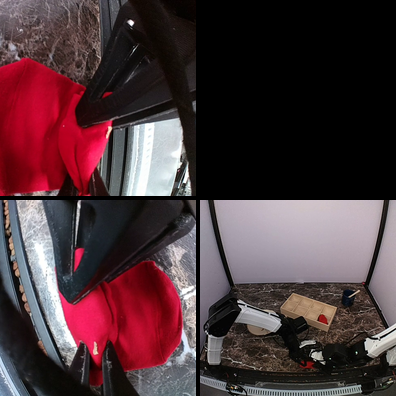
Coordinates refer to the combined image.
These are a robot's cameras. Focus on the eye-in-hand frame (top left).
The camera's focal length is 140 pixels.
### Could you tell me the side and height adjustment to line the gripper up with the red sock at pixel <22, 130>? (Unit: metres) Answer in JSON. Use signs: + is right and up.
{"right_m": -0.034, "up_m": 0.038}

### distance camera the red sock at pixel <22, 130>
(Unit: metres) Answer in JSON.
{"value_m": 0.072}

